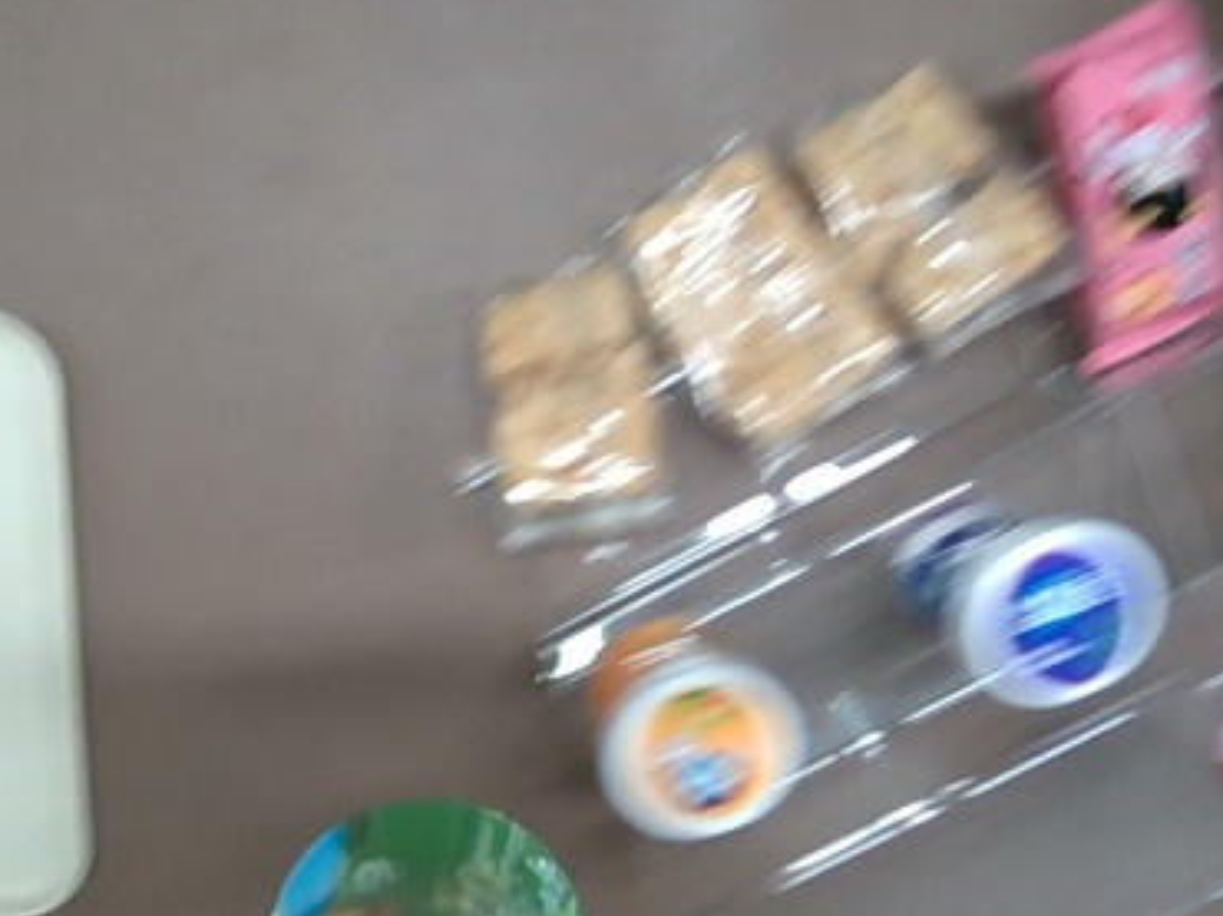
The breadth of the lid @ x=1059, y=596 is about 6.5 cm.
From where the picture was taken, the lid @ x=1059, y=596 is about 38.7 cm away.
